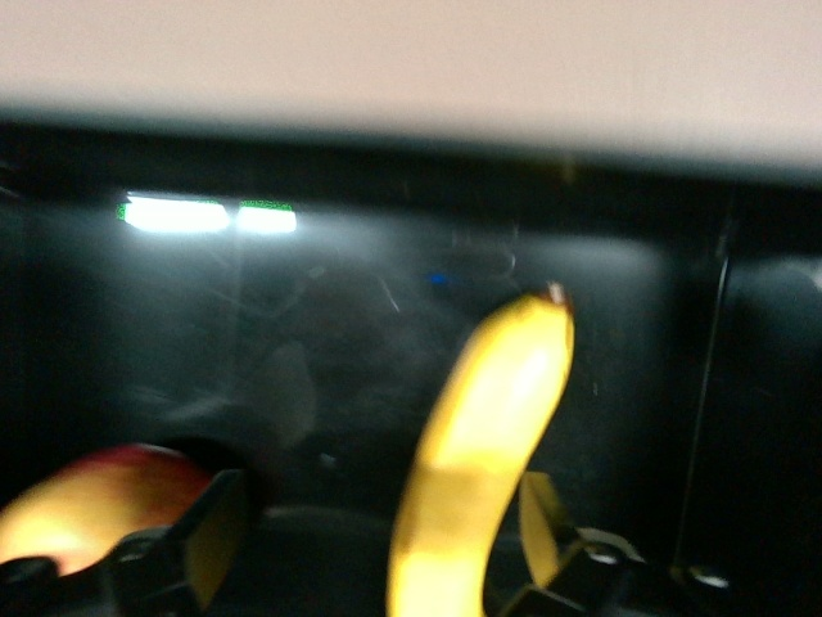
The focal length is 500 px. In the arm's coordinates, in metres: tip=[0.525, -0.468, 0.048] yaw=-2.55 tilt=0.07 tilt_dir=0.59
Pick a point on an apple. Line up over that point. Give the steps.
Apple: at (95, 509)
Where the gripper would land: (396, 457)
Gap right in the image ≈ -0.091 m
Gap up in the image ≈ 0.002 m
Image right, in the arm's axes = (cos(yaw), sin(yaw)) = (cos(-2.55), sin(-2.55)) = (-0.830, -0.558)
Image up, in the arm's axes = (-sin(yaw), cos(yaw)) = (0.558, -0.830)
Move = gap right × image right + gap up × image up = -0.091 × (-0.830, -0.558) + 0.002 × (0.558, -0.830) = (0.077, 0.049) m
Goal = tip + move = (0.525, -0.468) + (0.077, 0.049) = (0.602, -0.419) m
Distance to move = √(0.077² + 0.049²) = 0.091 m
Lined up before moving (within 0.02 m)? 0.091 ≥ 0.02, so no
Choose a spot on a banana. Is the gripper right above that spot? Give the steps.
Banana: at (489, 438)
Where the gripper would land: (396, 457)
Gap right in the image ≈ 0.035 m
Gap up in the image ≈ 0.021 m
Image right, in the arm's axes = (cos(yaw), sin(yaw)) = (cos(-2.55), sin(-2.55)) = (-0.830, -0.558)
Image up, in the arm's axes = (-sin(yaw), cos(yaw)) = (0.558, -0.830)
Move = gap right × image right + gap up × image up = 0.035 × (-0.830, -0.558) + 0.021 × (0.558, -0.830) = (-0.017, -0.037) m
Goal = tip + move = (0.525, -0.468) + (-0.017, -0.037) = (0.508, -0.505) m
Distance to move = √((-0.017)² + (-0.037)²) = 0.041 m
Lined up (within 0.02 m)? 0.041 ≥ 0.02, so no
